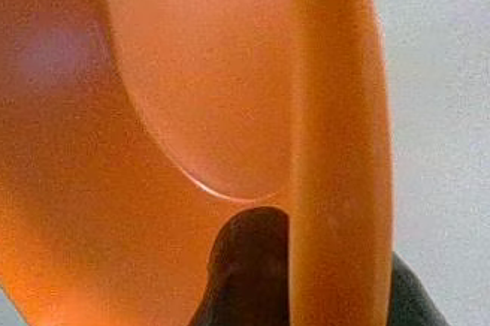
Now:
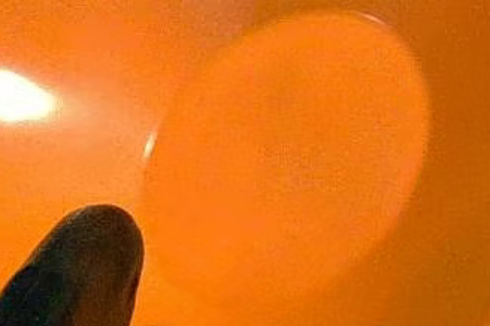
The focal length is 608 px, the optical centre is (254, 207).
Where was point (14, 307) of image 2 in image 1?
on the gripper
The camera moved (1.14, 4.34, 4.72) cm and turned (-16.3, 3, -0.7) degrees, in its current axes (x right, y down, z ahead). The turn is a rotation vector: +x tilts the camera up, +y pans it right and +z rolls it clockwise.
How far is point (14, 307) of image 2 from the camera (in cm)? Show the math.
Match in image 1: it moves with the camera, so can't triangulate
Depth by eye ≈ 7.0 cm
